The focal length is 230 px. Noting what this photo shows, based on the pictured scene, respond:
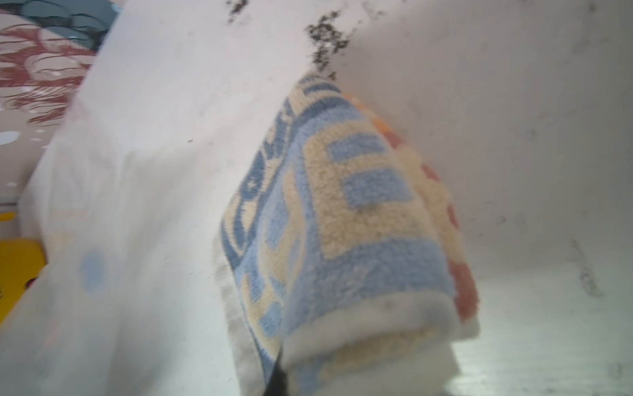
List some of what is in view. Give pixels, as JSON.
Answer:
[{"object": "towel", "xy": [341, 224]}]

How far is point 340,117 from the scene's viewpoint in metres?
0.090

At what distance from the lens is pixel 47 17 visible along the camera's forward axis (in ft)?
0.924

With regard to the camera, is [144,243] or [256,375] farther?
[144,243]

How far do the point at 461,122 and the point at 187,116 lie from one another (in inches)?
8.72

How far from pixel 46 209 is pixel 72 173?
16.1cm

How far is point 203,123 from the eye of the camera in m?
0.203

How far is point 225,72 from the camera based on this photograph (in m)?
0.188

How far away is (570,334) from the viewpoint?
95 millimetres

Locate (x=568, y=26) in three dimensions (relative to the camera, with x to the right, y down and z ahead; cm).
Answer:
(10.2, -6.5, 9.3)

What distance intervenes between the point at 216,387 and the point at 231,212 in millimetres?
155

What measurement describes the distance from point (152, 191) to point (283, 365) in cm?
25.7

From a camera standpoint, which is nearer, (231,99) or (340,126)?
(340,126)

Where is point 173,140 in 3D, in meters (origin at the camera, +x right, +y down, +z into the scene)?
(-0.143, -0.053, 0.225)

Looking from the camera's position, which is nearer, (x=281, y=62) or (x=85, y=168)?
(x=281, y=62)

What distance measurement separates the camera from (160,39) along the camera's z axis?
0.762ft

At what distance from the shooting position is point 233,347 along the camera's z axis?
19.1 cm

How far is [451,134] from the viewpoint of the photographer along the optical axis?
4.45 inches
